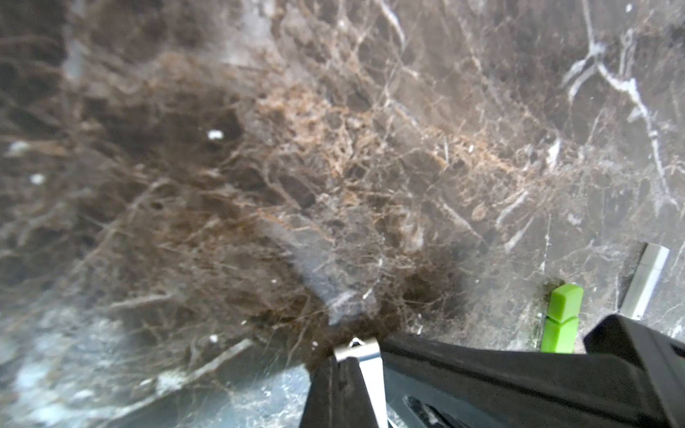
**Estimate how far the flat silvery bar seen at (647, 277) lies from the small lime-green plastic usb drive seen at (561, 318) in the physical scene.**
4.4 inches

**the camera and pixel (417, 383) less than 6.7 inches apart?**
yes

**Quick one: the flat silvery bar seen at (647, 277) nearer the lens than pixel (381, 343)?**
no

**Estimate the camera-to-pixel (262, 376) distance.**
Around 3.7 inches.

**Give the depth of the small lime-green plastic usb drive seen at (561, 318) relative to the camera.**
The small lime-green plastic usb drive seen at (561, 318) sits about 6.4 inches away.

